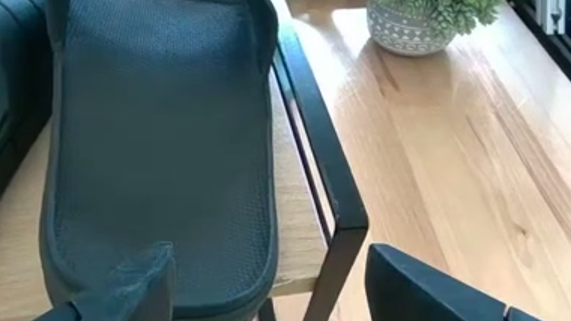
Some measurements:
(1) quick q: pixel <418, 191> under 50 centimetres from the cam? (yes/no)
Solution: yes
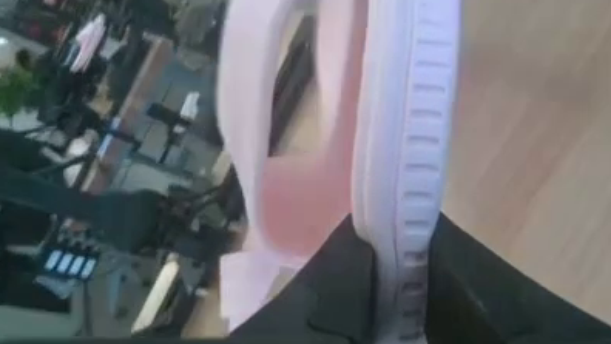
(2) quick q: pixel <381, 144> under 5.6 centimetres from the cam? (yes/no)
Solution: no
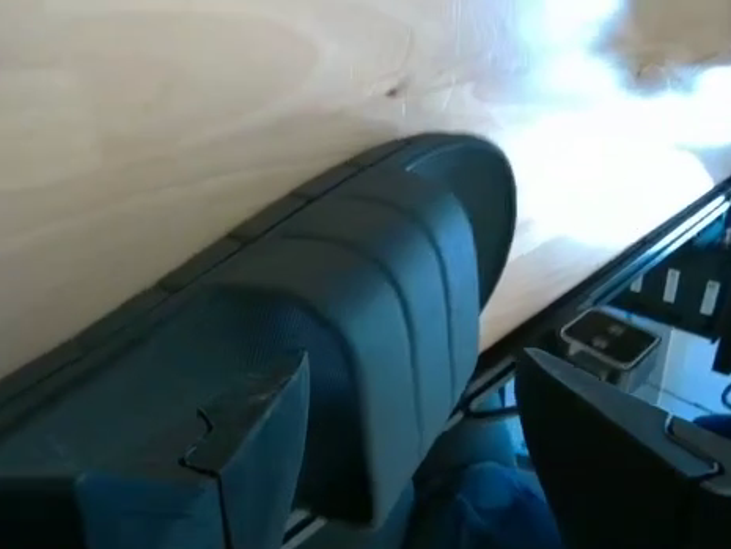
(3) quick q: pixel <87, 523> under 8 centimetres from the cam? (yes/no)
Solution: yes
